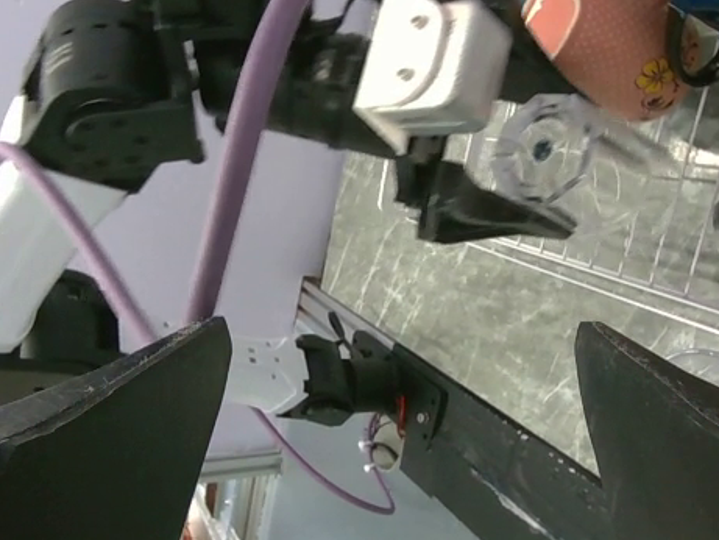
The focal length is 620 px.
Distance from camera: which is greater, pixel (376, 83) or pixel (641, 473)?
pixel (376, 83)

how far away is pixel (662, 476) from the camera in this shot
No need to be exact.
approx. 9 cm

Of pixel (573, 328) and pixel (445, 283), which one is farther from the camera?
pixel (445, 283)

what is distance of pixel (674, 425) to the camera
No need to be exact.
approx. 9 cm

